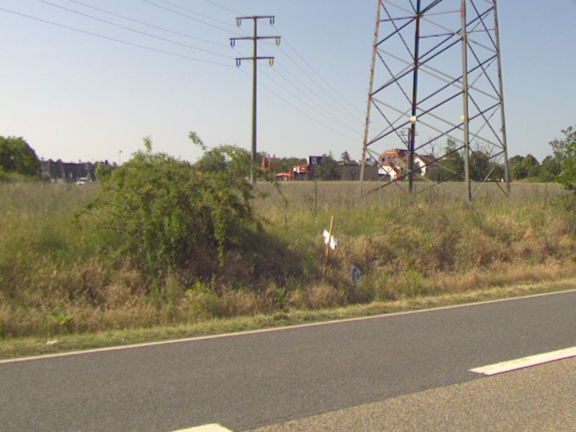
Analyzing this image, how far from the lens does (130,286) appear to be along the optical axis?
11.8m

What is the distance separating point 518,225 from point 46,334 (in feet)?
47.6

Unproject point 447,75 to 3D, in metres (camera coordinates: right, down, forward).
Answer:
(9.57, -8.13, 42.89)

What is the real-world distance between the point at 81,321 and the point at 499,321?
233 inches

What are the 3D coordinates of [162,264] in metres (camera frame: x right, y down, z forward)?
(-2.17, 0.81, 12.70)

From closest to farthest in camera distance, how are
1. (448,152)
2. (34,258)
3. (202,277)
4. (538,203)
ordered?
1. (34,258)
2. (202,277)
3. (538,203)
4. (448,152)

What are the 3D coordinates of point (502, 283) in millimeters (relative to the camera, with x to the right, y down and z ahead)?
(4916, 1495, 16464)

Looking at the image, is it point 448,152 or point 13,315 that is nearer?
point 13,315

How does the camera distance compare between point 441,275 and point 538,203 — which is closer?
point 441,275

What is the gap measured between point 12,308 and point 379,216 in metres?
10.9

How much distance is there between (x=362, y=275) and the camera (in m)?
15.0

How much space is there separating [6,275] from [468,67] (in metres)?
30.0

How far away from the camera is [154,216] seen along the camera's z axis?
12586 millimetres

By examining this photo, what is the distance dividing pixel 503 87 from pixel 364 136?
8.69 metres

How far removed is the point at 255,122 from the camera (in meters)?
70.1

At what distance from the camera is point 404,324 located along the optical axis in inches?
387

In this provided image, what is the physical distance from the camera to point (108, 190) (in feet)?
41.4

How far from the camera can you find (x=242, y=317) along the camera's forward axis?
11.7m

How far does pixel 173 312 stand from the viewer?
11.5 meters

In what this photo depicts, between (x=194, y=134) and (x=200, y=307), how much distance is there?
3.84 meters

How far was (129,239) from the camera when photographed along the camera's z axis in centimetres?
1284

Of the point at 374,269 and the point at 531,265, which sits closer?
the point at 374,269

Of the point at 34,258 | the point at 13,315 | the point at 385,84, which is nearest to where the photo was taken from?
the point at 13,315
